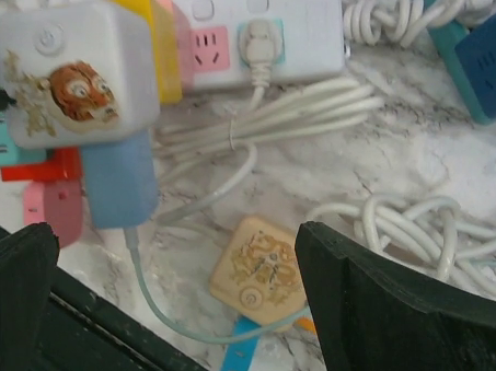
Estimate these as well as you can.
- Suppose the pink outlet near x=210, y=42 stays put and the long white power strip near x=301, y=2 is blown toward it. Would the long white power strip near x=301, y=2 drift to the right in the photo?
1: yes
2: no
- 2
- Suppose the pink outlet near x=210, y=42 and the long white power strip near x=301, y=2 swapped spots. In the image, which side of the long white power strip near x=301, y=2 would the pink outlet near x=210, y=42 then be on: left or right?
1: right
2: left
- 1
